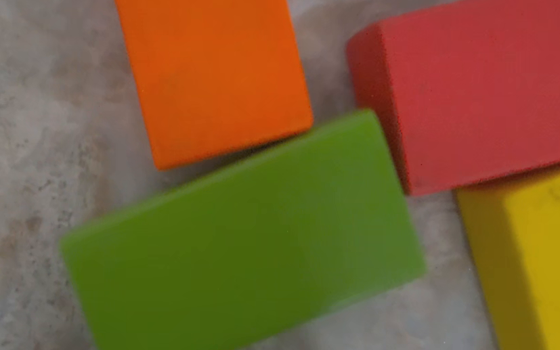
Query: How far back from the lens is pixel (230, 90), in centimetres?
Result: 7.9 cm
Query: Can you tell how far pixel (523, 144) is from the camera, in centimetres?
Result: 9.2 cm
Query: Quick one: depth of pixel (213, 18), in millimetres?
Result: 77 mm
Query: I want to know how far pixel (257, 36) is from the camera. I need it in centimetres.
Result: 7.9 cm
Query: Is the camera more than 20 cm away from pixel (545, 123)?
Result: no
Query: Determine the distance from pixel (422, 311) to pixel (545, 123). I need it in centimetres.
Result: 3.8 cm
